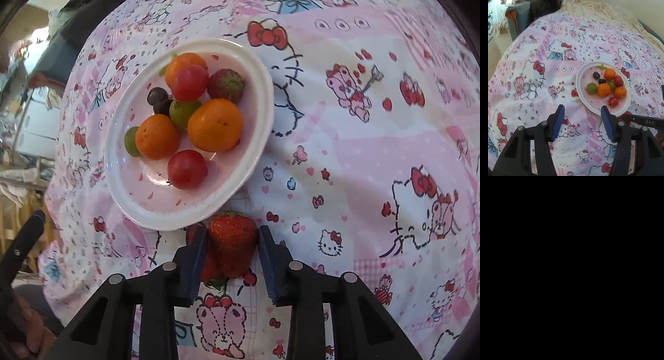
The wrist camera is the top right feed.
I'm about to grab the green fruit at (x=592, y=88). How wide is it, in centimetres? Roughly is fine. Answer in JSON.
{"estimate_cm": 3}
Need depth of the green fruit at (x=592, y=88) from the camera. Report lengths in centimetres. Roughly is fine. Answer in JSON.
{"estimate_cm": 24}
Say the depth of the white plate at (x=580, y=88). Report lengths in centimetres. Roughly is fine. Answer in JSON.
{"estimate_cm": 24}
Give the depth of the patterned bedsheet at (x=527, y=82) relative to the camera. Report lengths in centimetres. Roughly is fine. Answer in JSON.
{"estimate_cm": 21}
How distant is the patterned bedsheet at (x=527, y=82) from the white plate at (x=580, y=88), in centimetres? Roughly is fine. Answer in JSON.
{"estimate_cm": 16}
